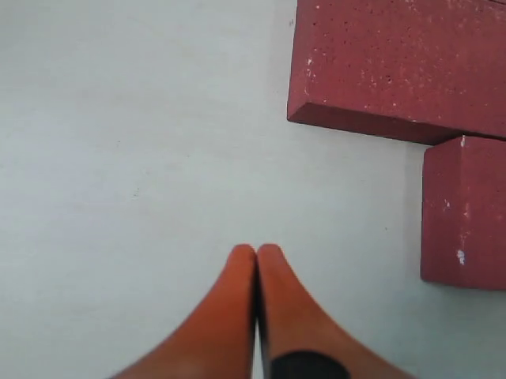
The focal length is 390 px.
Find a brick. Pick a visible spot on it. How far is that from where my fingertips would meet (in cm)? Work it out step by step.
Where the fingertips would meet: pixel (257, 275), depth ~ 12.0 cm
Brick: pixel (464, 169), depth ~ 30.4 cm
Ahead = object depth - fingertip depth = 30.4 - 12.0 = 18.4 cm
Right of the fingertips ~ 16.2 cm
Down from the fingertips ~ -3.4 cm
Distance = sqrt(ahead**2 + right**2 + down**2) = sqrt(18.4**2 + 16.2**2 + (-3.4)**2) = 24.7 cm
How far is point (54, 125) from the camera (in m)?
0.29
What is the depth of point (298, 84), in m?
0.31
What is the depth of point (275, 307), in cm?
8.1
